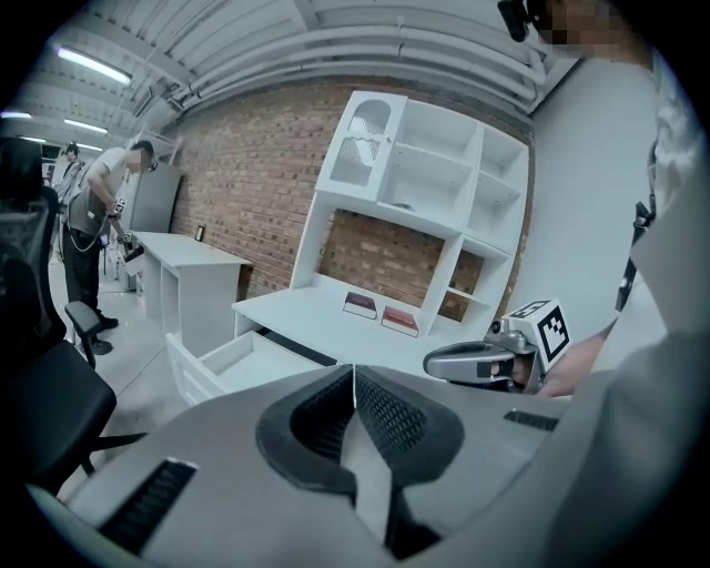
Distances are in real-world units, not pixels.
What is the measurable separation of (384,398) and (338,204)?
974 mm

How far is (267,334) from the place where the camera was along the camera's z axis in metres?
0.68

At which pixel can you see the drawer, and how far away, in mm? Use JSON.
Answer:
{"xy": [212, 361], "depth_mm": 384}

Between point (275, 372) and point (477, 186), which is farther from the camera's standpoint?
point (477, 186)

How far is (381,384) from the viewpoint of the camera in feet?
0.26

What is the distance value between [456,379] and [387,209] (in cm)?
72.0

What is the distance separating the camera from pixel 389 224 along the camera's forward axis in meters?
0.99

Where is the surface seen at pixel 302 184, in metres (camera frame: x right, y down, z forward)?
(-0.390, -0.705, 1.045)

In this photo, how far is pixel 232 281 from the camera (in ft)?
3.38

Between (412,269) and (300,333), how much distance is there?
773mm

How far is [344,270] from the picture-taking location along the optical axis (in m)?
1.07

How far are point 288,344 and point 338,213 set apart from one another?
2.684ft

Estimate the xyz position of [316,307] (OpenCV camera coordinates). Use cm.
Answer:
(-17.5, 9.6, 69.8)

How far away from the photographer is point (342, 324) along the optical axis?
62.8 centimetres

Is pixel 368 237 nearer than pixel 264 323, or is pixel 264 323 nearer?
pixel 264 323

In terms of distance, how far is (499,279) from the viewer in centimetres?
68.2

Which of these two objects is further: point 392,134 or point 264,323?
point 392,134

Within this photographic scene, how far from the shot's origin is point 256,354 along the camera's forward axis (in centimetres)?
56.1
